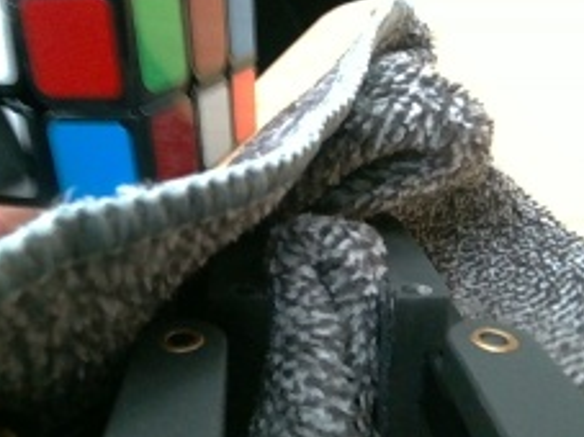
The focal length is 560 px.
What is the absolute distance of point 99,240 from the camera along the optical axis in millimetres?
61

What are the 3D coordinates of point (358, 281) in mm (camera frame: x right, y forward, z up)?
(10, 84, -9)

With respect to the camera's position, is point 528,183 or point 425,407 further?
point 528,183

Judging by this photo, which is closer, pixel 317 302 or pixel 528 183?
pixel 317 302

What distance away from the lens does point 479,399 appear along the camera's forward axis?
6.4cm

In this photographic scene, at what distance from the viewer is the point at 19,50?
3.22 inches

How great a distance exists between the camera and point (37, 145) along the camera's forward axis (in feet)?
0.287

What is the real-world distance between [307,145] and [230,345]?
0.099 feet

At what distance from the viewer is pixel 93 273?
6.2 centimetres

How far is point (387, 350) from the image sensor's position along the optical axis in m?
0.080

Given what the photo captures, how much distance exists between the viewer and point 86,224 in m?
0.060

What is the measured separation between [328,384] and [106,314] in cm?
3.0

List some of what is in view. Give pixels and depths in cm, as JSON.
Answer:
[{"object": "puzzle cube", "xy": [104, 26], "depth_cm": 8.0}, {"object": "grey cloth", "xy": [333, 296], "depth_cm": 8.4}]

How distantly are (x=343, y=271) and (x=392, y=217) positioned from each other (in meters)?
0.022

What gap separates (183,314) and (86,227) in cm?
2.5

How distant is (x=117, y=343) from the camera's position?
6.9 centimetres

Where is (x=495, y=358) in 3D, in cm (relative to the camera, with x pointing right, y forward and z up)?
(2.5, 7.0, -1.7)

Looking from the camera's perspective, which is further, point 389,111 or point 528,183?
point 528,183
